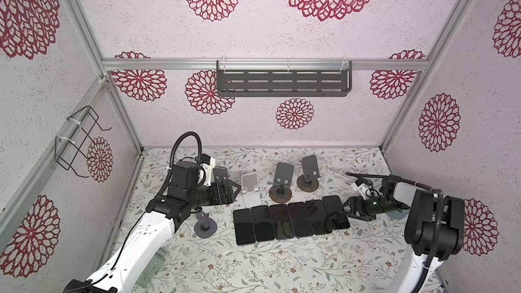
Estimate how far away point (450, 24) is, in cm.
83.7
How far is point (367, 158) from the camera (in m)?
1.200
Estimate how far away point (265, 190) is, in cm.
108.2
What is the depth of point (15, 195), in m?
0.615
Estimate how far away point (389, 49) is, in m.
0.926
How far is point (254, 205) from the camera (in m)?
1.035
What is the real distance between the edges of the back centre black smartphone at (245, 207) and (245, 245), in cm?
15.4
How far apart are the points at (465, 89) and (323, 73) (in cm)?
45.1
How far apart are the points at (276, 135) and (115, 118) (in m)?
0.711
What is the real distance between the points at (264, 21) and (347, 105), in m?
0.500
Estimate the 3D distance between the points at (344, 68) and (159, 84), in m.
0.707
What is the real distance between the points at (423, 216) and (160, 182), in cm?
93.7
